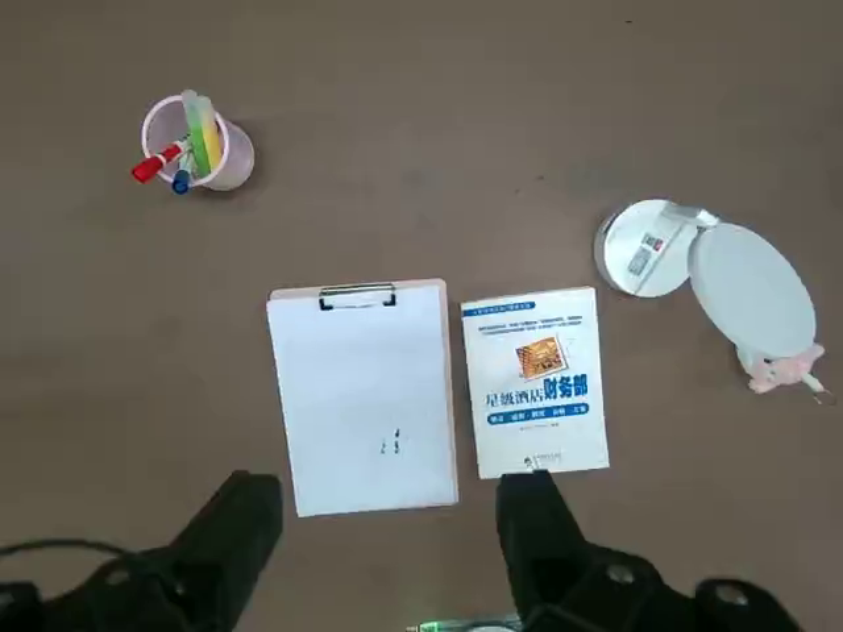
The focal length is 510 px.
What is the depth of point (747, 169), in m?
0.63
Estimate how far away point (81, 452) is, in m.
0.67
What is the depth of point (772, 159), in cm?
62.6
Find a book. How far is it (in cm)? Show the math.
Pixel: (536, 382)
Edge pixels: (470, 389), (601, 377)
Size in the image = √((601 − 470)² + (389 − 377)²) = 132 px
True size ≈ 16.9 cm
Distance from the camera = focal length × true size / size in the image = 510 × 16.9 / 132 = 65.3 cm
